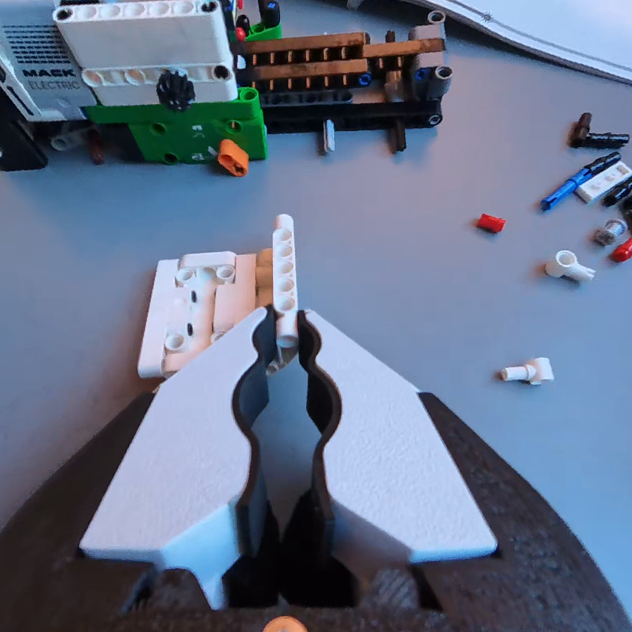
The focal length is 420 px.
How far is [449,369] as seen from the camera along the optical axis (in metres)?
0.16

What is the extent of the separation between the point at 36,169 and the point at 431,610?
23.4 cm

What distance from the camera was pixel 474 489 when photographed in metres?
0.07

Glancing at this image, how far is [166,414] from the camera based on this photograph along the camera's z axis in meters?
0.09

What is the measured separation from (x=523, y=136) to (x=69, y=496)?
225 millimetres

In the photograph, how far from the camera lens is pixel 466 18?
0.22 metres

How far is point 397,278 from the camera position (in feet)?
0.58

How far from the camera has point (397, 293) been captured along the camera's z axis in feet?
0.57

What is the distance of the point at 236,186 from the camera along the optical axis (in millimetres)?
195

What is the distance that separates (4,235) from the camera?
0.602 feet

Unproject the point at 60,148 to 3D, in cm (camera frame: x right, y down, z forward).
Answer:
(-12.3, -7.9, 20.1)

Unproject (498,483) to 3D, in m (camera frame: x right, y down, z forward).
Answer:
(0.032, 0.030, 0.073)

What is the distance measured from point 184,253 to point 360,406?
0.395ft

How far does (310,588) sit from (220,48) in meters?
0.18

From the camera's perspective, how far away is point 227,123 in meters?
0.18

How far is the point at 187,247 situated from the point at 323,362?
0.343 feet

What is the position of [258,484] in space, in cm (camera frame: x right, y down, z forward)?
(-1.1, 3.1, 7.2)
